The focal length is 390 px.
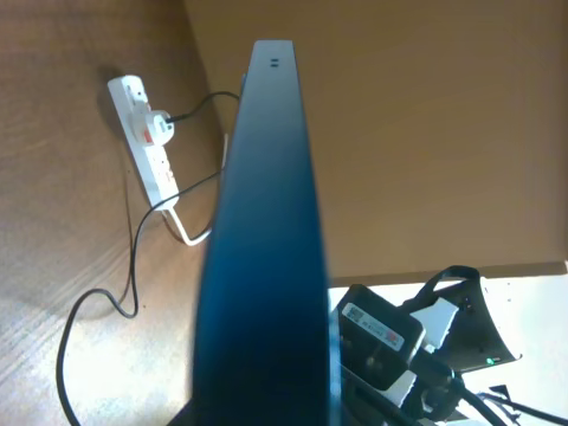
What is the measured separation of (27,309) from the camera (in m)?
0.369

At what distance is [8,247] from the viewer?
0.359m

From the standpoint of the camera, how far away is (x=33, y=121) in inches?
16.13

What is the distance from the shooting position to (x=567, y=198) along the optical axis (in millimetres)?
868

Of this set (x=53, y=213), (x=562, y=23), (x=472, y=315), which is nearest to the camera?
(x=472, y=315)

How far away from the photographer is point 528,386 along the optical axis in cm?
290.9

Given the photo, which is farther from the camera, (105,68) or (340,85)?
(340,85)

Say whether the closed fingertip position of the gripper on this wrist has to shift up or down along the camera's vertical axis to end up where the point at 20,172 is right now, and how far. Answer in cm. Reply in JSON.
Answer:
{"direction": "up", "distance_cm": 7.6}

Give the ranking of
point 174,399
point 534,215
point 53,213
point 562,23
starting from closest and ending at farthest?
point 53,213
point 174,399
point 562,23
point 534,215

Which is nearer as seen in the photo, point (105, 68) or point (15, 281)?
point (15, 281)

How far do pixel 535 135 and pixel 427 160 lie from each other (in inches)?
8.85

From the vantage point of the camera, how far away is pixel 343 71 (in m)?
0.853

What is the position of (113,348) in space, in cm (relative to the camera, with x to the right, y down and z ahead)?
(-21.4, 17.0, 47.5)

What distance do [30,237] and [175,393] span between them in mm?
344

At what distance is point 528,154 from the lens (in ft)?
2.787

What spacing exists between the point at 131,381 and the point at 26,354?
0.562ft

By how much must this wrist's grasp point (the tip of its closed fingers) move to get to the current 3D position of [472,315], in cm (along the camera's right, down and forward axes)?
(12.5, 3.3, 15.5)

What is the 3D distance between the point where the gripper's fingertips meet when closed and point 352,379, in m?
0.142

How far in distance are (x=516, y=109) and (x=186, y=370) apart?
2.747 feet

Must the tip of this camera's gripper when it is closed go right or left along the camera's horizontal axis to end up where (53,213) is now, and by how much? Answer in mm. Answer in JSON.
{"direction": "left", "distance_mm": 251}

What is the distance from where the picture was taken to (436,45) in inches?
31.57

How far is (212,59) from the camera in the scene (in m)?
0.900

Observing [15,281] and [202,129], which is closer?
[15,281]

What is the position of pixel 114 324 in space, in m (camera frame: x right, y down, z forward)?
(-0.216, 0.142, 0.483)

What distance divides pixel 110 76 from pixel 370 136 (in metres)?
0.568

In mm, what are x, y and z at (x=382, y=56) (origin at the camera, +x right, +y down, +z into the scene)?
(212, -337, 827)

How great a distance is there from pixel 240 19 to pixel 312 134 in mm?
303
